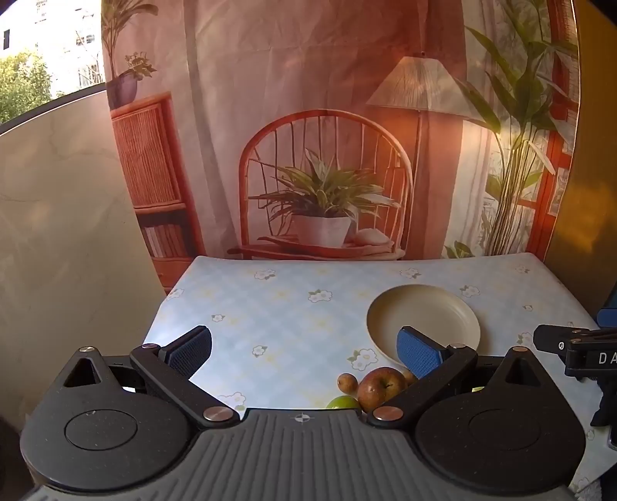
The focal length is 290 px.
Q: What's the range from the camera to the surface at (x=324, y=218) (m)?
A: approximately 0.682 m
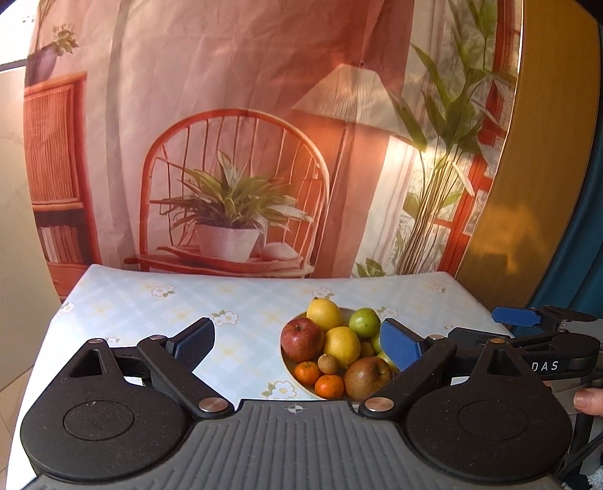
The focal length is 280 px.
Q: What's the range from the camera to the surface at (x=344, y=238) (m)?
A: approximately 0.684 m
